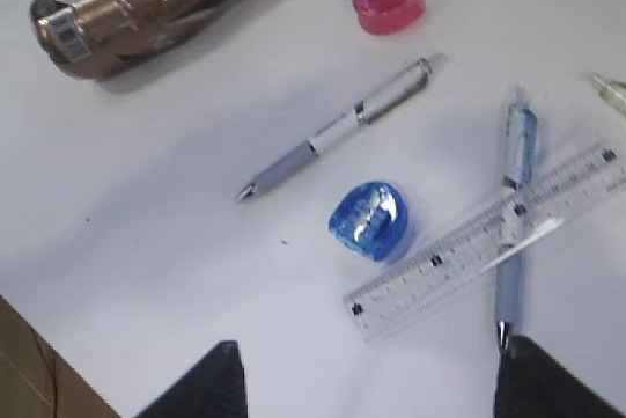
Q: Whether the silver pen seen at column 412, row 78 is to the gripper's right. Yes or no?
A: Yes.
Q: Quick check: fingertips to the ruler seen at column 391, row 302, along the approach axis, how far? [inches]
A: That'd be 6.2 inches.
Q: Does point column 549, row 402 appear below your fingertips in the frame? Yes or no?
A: Yes.
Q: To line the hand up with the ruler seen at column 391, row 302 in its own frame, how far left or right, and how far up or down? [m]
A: The in-plane displacement from the gripper axis to the ruler seen at column 391, row 302 amounts to 0.016 meters to the right and 0.083 meters down.
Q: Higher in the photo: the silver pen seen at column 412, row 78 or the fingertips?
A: The silver pen seen at column 412, row 78 is higher in the photo.
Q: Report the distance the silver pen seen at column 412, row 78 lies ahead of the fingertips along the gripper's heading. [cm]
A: 24.0 centimeters.
